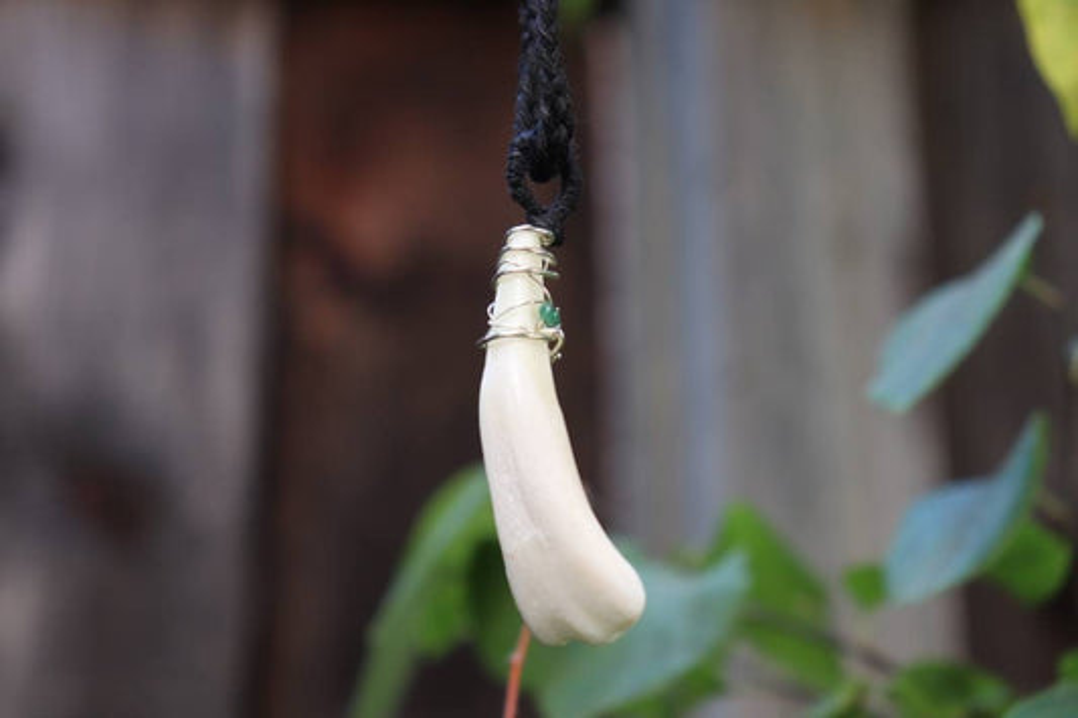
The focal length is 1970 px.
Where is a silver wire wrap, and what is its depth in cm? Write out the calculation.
Position in the image: (539, 280)
Edge pixels: (524, 338), (528, 225)
Span in the image = √((528 − 524)² + (338 − 225)²) = 113 px
Physical span ≈ 1.1 cm
Depth = focal length × physical span / span in the image = 1970 × 1.1 / 113 = 19.2 cm
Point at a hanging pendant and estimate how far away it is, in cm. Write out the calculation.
Position in the image: (545, 464)
Edge pixels: (508, 233), (577, 638)
Span in the image = √((577 − 508)² + (638 − 233)²) = 411 px
Physical span ≈ 3.9 cm
Depth = focal length × physical span / span in the image = 1970 × 3.9 / 411 = 18.7 cm
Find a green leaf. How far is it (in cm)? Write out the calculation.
Position in the image: (949, 324)
Edge pixels: (876, 401), (1040, 219)
Span in the image = √((1040 − 876)² + (401 − 219)²) = 245 px
Physical span ≈ 3.3 cm
Depth = focal length × physical span / span in the image = 1970 × 3.3 / 245 = 26.5 cm
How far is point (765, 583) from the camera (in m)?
0.326
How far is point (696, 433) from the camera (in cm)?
38.7
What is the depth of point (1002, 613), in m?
0.375
